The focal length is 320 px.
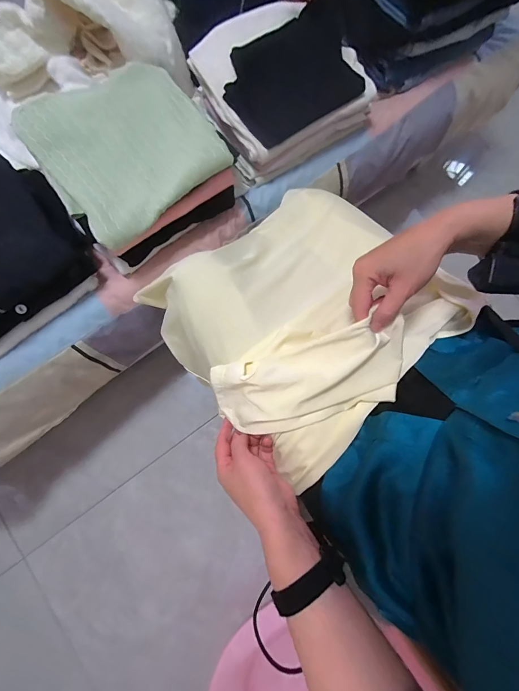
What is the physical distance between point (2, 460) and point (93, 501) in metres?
0.32

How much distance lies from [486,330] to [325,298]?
7.85 inches

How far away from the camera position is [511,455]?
0.22 meters

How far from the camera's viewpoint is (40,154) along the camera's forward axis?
46.1cm

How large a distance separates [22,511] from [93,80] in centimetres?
104.3

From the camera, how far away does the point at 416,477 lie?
294 mm

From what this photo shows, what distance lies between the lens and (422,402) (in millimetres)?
323

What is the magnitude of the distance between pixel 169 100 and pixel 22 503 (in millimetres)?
1027

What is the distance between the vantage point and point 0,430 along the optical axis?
58.1 centimetres

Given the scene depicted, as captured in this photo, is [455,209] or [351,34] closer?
[455,209]

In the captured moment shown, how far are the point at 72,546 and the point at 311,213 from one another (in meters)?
1.00

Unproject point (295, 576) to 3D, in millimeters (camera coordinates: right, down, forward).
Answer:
(33, 208, 292)

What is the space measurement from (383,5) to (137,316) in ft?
2.41

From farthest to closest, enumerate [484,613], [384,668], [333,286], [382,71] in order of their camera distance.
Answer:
[382,71], [333,286], [384,668], [484,613]

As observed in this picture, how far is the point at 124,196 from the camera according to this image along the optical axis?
0.47 metres

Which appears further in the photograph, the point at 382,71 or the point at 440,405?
the point at 382,71

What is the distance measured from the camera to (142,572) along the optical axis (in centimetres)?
84.0

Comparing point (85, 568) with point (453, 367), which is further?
point (85, 568)

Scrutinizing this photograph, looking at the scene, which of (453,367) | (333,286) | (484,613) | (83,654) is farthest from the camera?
(83,654)

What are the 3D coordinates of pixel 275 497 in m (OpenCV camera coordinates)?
(0.016, 0.154, 0.325)

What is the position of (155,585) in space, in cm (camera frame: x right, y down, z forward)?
(-27.1, 62.5, 83.8)

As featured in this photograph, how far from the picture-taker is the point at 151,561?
843mm

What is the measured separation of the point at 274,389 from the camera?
1.154 ft
